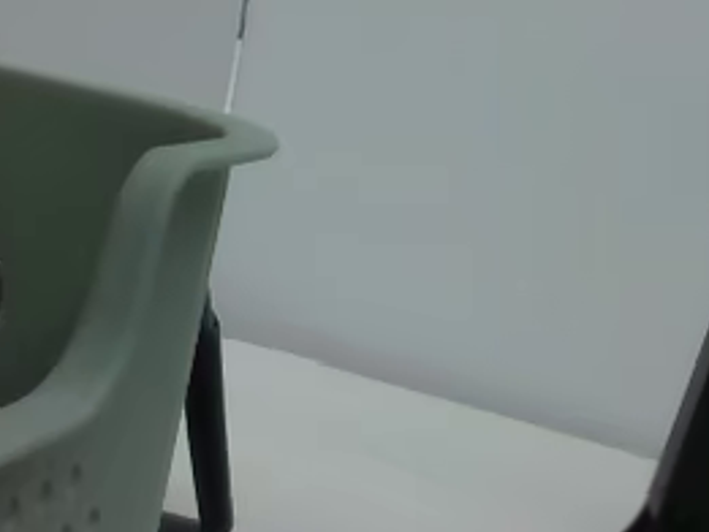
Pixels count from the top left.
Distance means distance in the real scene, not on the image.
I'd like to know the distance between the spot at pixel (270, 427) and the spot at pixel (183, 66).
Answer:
244 millimetres.
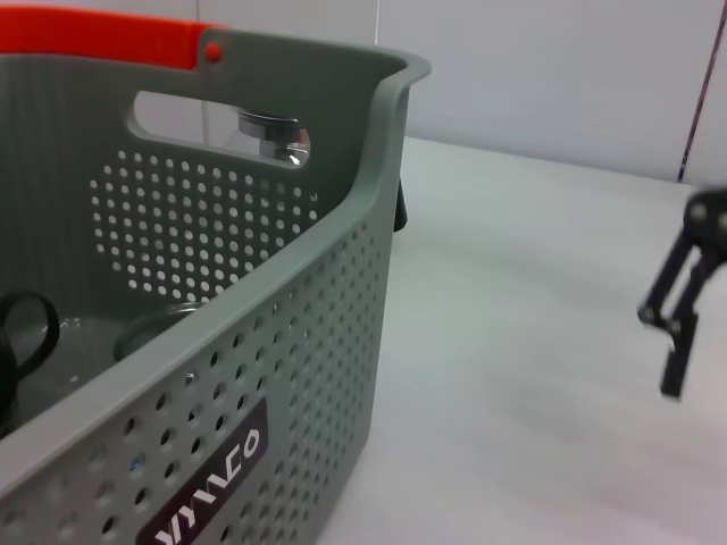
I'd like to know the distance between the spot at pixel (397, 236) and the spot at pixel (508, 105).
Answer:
338 millimetres.
